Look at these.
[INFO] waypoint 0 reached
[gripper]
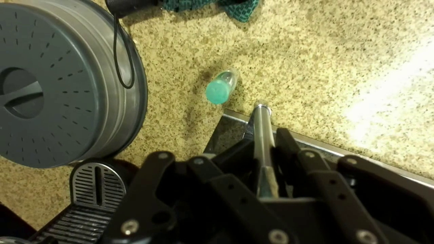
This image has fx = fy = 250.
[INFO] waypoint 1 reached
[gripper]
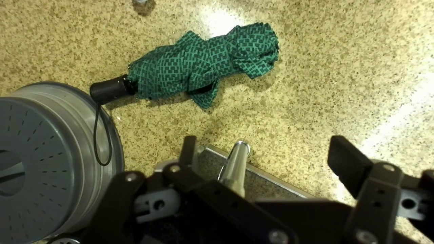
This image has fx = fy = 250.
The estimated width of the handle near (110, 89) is three centimetres.
